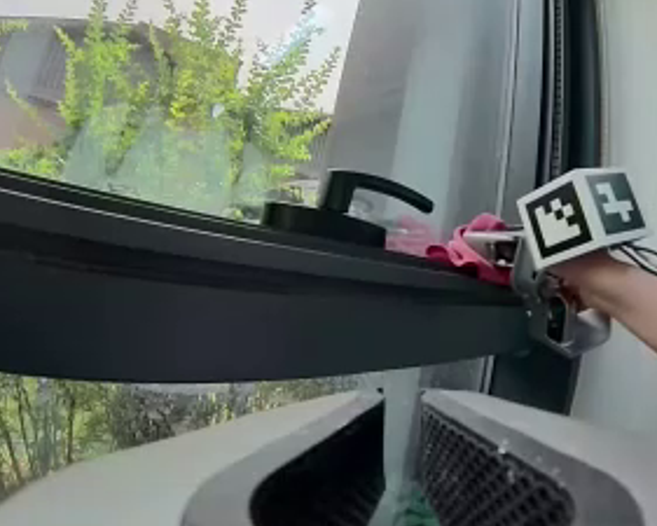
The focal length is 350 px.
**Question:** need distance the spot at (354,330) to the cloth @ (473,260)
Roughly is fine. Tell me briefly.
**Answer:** Straight-line distance, the spot at (354,330) to the cloth @ (473,260): 176 millimetres.

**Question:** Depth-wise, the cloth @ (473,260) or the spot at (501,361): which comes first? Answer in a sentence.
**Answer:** Of the cloth @ (473,260) and the spot at (501,361), the one in front from the camera's view is the cloth @ (473,260).

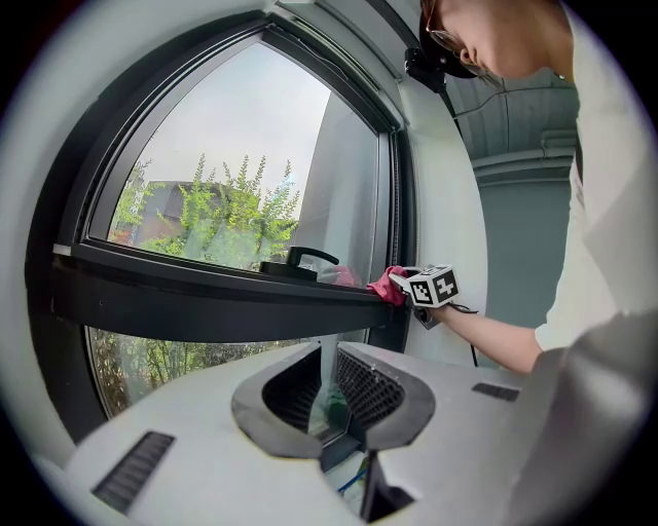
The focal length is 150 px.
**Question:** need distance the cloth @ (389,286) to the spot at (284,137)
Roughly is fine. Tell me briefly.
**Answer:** Straight-line distance, the cloth @ (389,286) to the spot at (284,137): 517 millimetres.

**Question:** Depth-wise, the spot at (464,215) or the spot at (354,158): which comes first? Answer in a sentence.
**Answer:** Of the spot at (464,215) and the spot at (354,158), the one in front from the camera's view is the spot at (464,215).

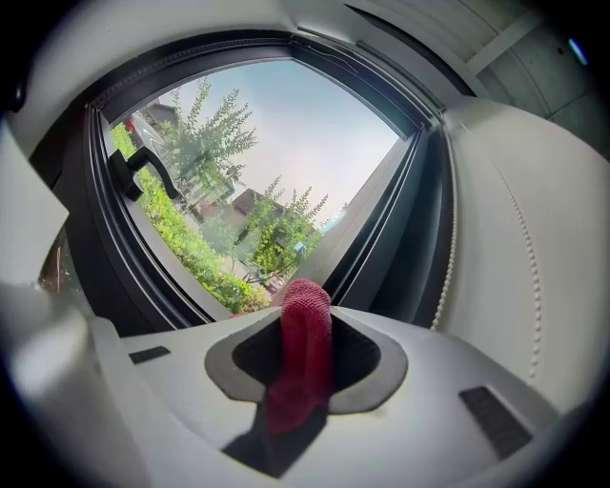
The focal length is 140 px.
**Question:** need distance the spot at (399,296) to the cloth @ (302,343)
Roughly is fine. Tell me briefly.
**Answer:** Straight-line distance, the spot at (399,296) to the cloth @ (302,343): 98 millimetres.

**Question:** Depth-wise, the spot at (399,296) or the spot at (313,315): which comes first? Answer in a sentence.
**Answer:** Of the spot at (399,296) and the spot at (313,315), the one in front from the camera's view is the spot at (313,315).

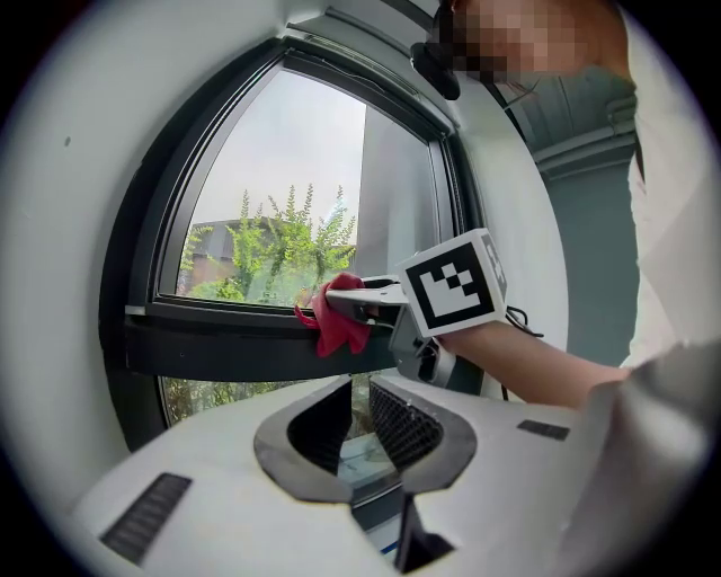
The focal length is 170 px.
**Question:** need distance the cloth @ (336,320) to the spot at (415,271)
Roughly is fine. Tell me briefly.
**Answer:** Straight-line distance, the cloth @ (336,320) to the spot at (415,271): 130 millimetres.

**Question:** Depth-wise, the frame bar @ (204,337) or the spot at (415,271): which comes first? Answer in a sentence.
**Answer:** Of the frame bar @ (204,337) and the spot at (415,271), the one in front from the camera's view is the spot at (415,271).

